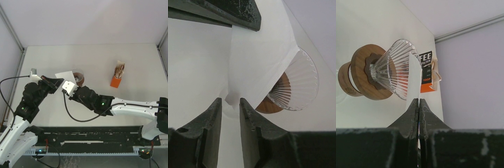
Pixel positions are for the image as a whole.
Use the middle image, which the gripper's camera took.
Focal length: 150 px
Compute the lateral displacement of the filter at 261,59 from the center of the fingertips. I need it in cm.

right by 3.0 cm

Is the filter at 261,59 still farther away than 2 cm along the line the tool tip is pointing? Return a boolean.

true

